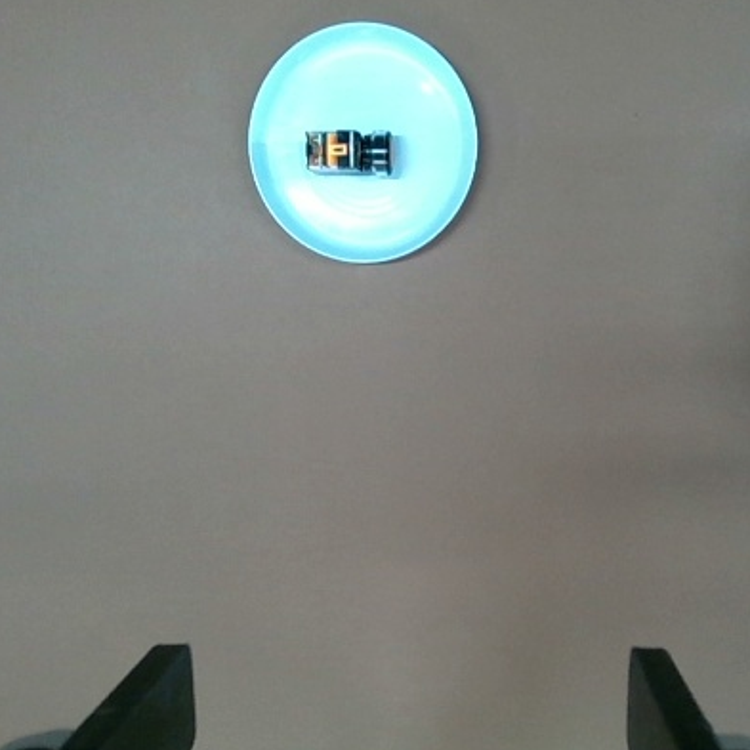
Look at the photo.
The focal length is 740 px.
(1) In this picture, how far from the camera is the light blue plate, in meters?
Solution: From the viewpoint of this photo, the light blue plate is 0.591 m away.
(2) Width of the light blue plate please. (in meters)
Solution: In reality, the light blue plate is 0.183 m wide.
